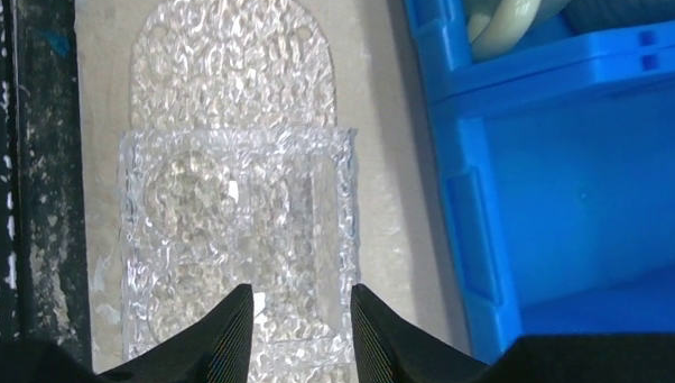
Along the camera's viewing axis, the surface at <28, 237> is 0.259 m out.
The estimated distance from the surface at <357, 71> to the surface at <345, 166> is 0.059 m.
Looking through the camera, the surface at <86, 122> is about 0.257 m away.
